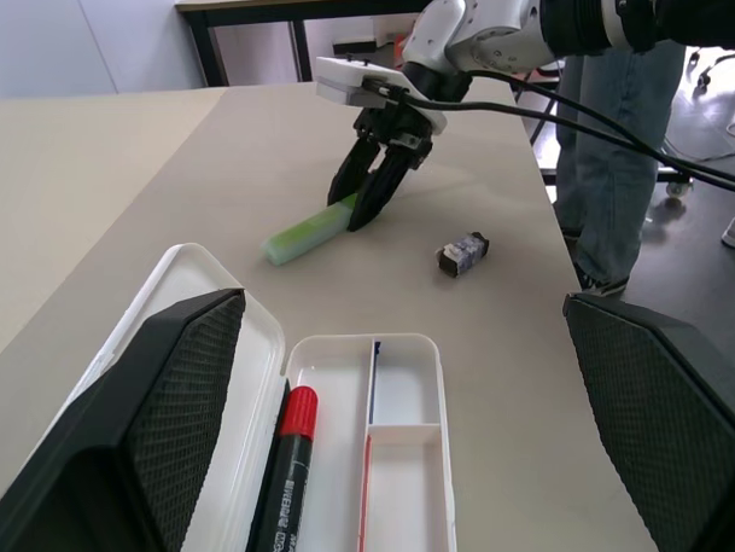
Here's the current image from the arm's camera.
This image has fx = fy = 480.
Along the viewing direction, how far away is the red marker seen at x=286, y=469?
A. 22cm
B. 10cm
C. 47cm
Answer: A
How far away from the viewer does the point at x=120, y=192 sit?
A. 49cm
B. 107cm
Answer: A
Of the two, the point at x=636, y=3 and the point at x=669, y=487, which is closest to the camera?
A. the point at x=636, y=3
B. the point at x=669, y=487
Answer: B
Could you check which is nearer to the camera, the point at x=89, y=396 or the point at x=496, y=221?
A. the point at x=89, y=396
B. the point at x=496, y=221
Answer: A
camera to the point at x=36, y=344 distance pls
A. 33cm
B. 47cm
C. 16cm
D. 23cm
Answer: A
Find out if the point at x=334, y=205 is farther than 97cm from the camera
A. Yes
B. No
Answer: B
